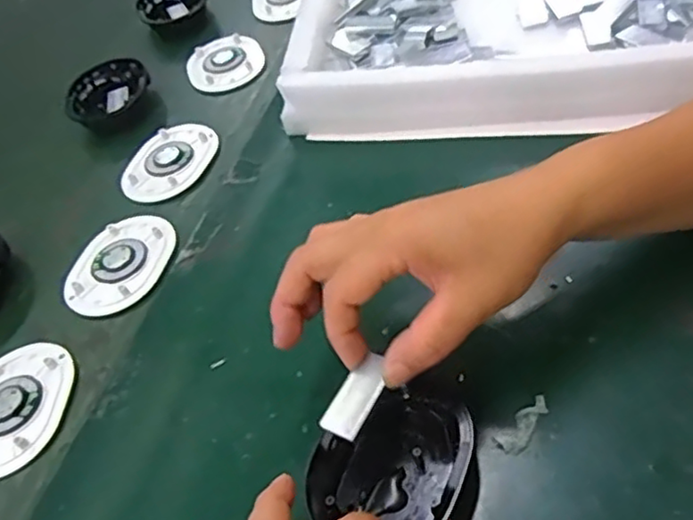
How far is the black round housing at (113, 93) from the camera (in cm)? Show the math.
Opposite edges: (67, 92), (148, 92)
Physical size ≈ 7.4 cm
Size in pixels = 148 - 67 = 81 px
Focal length ≈ 650 px
Depth = focal length × physical size / size in pixels = 650 × 7.4 / 81 = 59.4 cm
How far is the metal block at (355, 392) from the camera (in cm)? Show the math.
Opposite edges: (381, 355), (334, 436)
Physical size ≈ 4.4 cm
Size in pixels = √((381 - 334)² + (436 - 355)²) = 94 px
Depth = focal length × physical size / size in pixels = 650 × 4.4 / 94 = 30.4 cm
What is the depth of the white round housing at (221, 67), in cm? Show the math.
Opposite edges: (188, 77), (264, 52)
Physical size ≈ 7.5 cm
Size in pixels = √((264 - 188)² + (77 - 52)²) = 80 px
Depth = focal length × physical size / size in pixels = 650 × 7.5 / 80 = 60.9 cm
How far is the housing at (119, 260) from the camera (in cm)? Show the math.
Opposite edges: (162, 218), (78, 315)
Physical size ≈ 9.3 cm
Size in pixels = √((162 - 78)² + (315 - 218)²) = 128 px
Depth = focal length × physical size / size in pixels = 650 × 9.3 / 128 = 47.2 cm
